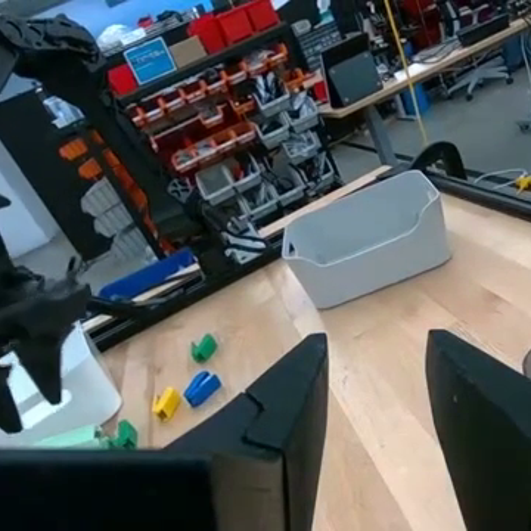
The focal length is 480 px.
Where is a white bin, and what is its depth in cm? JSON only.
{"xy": [397, 250], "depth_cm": 54.2}
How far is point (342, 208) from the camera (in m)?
0.65
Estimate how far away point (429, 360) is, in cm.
10.1
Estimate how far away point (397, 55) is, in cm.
254.1
